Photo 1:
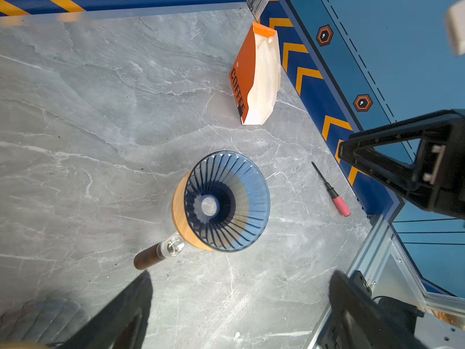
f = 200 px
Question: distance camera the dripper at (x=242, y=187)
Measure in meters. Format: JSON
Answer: {"result_m": 0.238}

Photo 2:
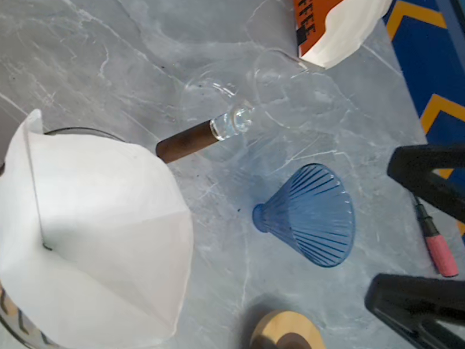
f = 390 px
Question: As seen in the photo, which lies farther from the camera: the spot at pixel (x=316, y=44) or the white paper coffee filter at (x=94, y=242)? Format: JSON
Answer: {"result": "spot at pixel (x=316, y=44)"}

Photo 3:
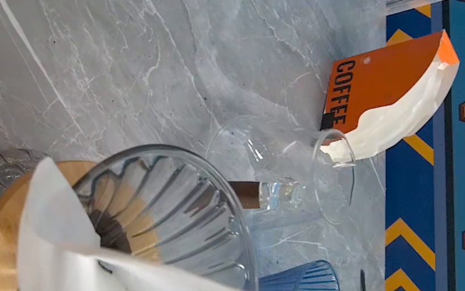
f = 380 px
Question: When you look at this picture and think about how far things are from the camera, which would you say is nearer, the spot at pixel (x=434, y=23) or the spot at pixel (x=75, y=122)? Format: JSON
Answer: {"result": "spot at pixel (x=75, y=122)"}

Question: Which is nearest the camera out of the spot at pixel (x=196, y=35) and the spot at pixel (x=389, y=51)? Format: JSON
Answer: {"result": "spot at pixel (x=196, y=35)"}

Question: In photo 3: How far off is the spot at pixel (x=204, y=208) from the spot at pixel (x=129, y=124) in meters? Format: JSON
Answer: {"result_m": 0.183}

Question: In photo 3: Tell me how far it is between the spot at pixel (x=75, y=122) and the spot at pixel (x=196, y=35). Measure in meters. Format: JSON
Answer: {"result_m": 0.169}

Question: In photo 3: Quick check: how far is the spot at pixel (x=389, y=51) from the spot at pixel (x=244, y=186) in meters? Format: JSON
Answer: {"result_m": 0.353}

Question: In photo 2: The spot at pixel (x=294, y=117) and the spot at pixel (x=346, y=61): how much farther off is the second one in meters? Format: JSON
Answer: {"result_m": 0.097}

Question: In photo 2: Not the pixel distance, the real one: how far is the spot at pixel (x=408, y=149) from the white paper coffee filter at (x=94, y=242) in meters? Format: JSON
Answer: {"result_m": 0.164}

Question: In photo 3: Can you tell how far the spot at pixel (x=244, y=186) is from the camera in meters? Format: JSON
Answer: {"result_m": 0.324}

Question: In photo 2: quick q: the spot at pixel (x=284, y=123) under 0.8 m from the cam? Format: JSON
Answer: {"result": true}

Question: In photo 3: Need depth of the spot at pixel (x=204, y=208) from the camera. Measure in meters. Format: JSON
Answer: {"result_m": 0.168}

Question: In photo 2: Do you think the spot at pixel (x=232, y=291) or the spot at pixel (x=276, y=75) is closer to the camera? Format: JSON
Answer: {"result": "spot at pixel (x=232, y=291)"}

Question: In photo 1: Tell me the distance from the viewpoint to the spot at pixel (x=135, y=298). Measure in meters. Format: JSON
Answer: {"result_m": 0.080}

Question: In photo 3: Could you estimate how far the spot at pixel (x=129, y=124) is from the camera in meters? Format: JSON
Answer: {"result_m": 0.329}

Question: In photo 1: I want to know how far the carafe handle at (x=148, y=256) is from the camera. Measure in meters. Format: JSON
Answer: {"result_m": 0.253}

